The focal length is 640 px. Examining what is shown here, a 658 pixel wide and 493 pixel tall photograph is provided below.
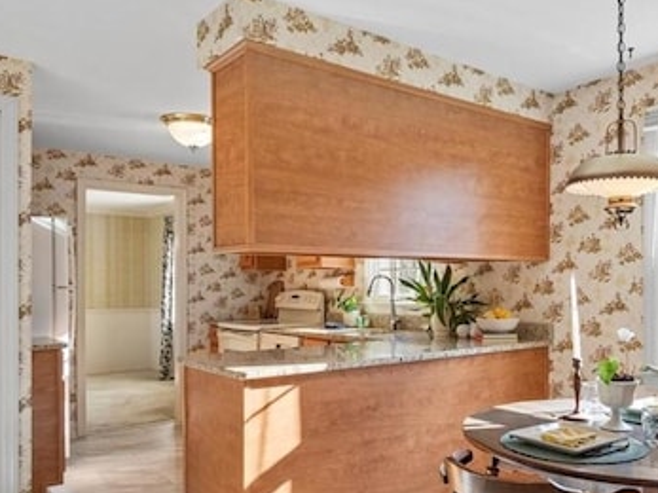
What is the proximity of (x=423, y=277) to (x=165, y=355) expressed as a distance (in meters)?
5.55

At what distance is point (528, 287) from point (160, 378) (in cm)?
640

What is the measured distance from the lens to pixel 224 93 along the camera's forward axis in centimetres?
303

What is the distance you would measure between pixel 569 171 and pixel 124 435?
14.6 ft

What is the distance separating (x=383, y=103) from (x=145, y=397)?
561cm

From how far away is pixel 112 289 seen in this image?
9828mm

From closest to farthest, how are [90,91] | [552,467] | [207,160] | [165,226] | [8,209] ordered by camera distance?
[552,467], [8,209], [90,91], [207,160], [165,226]

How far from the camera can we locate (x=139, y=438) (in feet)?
19.0

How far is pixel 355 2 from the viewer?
285 centimetres

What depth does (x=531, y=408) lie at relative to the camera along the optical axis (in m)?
2.52

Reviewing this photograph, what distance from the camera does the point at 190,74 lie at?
392 cm

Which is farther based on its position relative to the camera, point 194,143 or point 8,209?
point 194,143

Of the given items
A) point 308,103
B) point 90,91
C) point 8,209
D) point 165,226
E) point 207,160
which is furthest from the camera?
point 165,226

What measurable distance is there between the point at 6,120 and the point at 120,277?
257 inches

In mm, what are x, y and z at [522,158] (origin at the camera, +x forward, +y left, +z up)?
(3920, -1205, 547)

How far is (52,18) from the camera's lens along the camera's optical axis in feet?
10.4

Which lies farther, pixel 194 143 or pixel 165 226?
pixel 165 226

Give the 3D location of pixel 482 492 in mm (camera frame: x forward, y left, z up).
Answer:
(1630, -408, -654)

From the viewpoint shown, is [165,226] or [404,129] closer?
[404,129]

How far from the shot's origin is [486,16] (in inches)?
116

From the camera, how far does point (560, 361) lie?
3771 mm

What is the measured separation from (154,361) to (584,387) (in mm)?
8622

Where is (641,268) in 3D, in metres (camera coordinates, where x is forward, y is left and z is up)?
(3.38, -1.74, -0.12)
